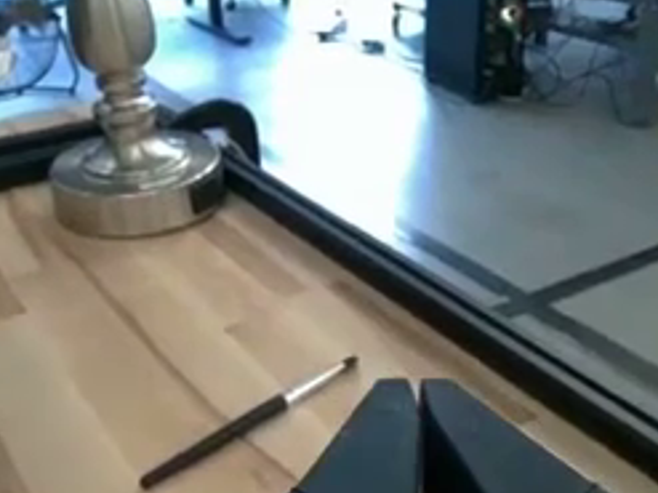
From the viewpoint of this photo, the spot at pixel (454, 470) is 0.083 m away.
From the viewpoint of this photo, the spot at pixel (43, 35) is 3.911 m away.
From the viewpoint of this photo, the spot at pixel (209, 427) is 0.413 m away.
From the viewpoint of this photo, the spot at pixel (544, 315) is 2.085 m away.
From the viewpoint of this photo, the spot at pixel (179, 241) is 0.598 m away.
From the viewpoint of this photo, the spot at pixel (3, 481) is 0.383 m away.
